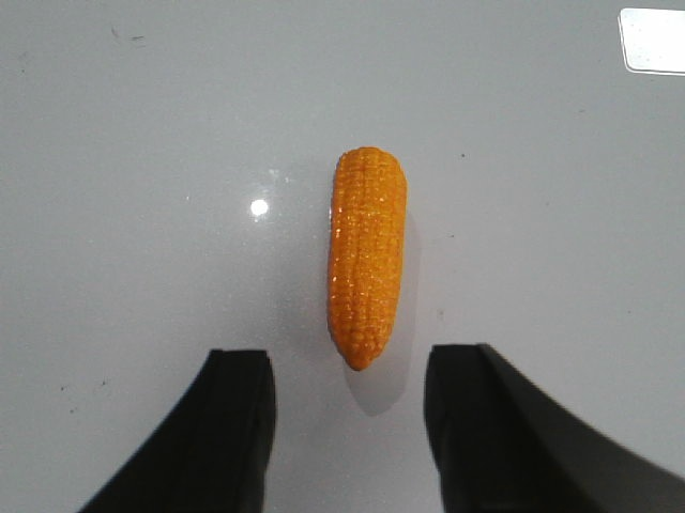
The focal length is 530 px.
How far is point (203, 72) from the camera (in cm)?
41.5
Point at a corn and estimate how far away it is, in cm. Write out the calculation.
Position in the image: (369, 189)
Edge pixels: (358, 370), (372, 148)
Span in the image = sqrt((372 - 358)**2 + (370 - 148)**2) = 222 px
True span ~ 13.2 cm
Distance = focal length * true span / span in the image = 530 * 13.2 / 222 = 31.5 cm
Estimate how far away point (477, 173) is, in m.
0.36
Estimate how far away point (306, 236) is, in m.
0.34
